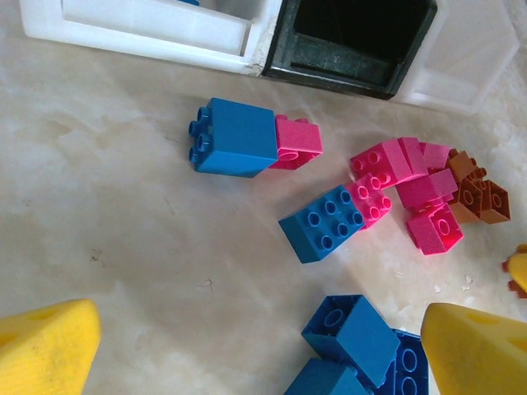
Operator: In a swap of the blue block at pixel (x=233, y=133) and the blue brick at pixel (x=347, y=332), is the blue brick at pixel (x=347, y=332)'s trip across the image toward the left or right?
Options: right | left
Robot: left
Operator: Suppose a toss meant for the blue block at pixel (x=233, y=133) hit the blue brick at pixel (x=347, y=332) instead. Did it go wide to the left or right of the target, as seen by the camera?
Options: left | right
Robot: right
